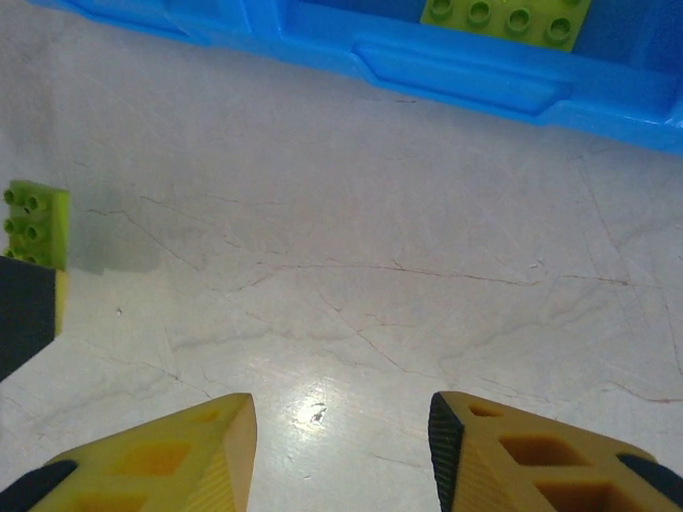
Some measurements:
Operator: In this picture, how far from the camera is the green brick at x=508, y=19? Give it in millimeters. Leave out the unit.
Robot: 168
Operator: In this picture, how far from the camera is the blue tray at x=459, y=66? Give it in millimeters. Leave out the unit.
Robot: 139
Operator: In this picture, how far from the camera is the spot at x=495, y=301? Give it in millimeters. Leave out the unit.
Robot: 195
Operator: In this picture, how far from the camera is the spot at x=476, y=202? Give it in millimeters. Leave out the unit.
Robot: 194
